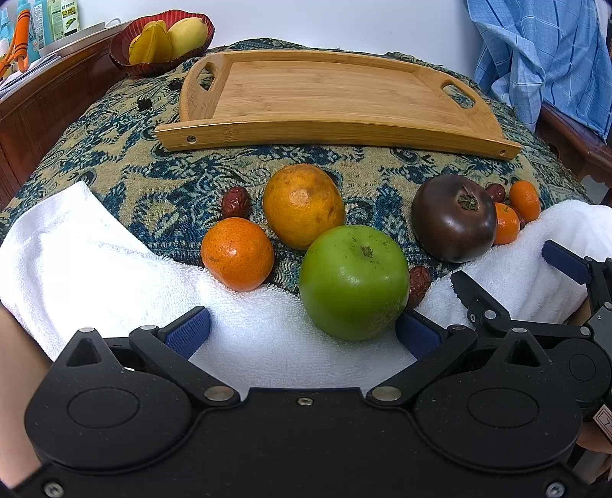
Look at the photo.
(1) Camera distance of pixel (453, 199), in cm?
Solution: 16.7 cm
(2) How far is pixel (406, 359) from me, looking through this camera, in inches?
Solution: 5.4 in
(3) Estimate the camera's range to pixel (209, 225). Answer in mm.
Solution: 185 mm
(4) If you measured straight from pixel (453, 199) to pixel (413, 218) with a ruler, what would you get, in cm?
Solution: 3.1 cm
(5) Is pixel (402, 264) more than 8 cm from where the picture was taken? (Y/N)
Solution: Y
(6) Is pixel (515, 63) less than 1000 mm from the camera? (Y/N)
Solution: Y
